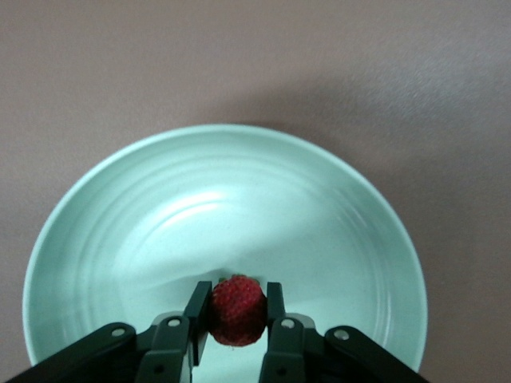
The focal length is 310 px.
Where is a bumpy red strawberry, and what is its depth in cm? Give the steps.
Pixel: (237, 309)
Opposite edges: (237, 275), (237, 345)
Span in pixels = 345 - 275 = 70 px
True span ≈ 3.1 cm
Distance = focal length * true span / span in pixels = 310 * 3.1 / 70 = 13.7 cm
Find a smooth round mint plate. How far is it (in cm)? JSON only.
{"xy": [104, 239], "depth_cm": 16.1}
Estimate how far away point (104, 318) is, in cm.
16.7
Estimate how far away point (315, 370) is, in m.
0.11
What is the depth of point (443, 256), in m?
0.17
